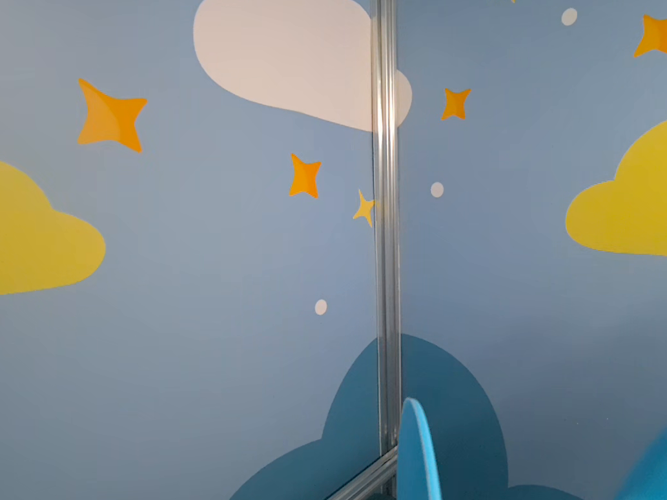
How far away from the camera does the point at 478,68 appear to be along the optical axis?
683mm

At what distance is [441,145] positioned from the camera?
0.741 metres

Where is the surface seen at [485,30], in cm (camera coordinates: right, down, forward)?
(23.6, -30.9, 67.1)

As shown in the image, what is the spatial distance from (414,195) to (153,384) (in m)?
0.483

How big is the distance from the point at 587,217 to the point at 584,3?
0.267m

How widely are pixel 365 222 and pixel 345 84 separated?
0.683 ft

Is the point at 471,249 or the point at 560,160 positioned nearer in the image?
the point at 560,160

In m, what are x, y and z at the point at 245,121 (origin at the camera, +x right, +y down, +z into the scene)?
(-0.100, -0.145, 0.618)

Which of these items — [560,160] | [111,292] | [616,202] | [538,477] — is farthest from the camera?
[538,477]

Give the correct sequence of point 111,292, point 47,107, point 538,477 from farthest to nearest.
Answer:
point 538,477
point 111,292
point 47,107

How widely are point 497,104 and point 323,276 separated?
374 millimetres

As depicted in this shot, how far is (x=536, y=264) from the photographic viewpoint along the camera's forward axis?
2.098 feet

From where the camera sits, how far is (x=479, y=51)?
0.680 m

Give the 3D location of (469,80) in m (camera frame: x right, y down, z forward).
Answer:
(0.221, -0.249, 0.696)

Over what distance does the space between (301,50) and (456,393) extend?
577 millimetres

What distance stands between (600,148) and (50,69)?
0.616 metres

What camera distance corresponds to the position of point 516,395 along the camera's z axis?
2.225 ft

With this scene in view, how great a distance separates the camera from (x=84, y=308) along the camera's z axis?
49.9 centimetres

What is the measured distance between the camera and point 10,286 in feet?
1.510

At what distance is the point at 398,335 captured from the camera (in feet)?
2.749

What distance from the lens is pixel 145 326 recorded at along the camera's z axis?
0.540m

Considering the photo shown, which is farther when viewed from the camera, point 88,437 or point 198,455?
point 198,455

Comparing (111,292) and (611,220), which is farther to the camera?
(611,220)
